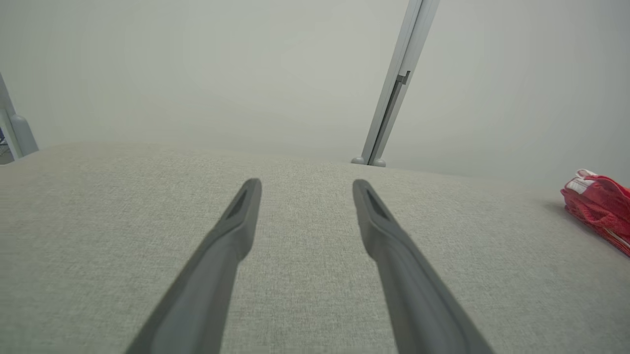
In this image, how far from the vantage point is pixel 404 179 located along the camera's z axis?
0.407m

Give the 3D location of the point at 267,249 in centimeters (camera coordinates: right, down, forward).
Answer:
(-4.4, 7.4, 22.7)

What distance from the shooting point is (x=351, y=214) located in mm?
291

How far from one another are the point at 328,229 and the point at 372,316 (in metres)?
0.095

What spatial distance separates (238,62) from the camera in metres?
0.589

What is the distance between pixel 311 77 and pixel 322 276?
523 mm

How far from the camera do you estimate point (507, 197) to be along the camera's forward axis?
0.410 meters

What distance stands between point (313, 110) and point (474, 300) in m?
0.549

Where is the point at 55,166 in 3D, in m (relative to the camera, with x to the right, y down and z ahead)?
(-0.334, -0.006, 0.296)

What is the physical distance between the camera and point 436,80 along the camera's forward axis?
24.98 inches

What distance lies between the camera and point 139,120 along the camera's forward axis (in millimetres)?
652

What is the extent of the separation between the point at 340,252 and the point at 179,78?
0.605 meters

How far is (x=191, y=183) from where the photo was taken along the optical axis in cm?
30.1

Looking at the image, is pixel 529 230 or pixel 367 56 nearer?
pixel 529 230

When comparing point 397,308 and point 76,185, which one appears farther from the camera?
point 76,185

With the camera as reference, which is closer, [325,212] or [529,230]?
[325,212]

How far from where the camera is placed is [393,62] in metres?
0.608

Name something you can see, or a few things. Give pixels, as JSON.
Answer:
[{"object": "garment", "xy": [598, 201]}]
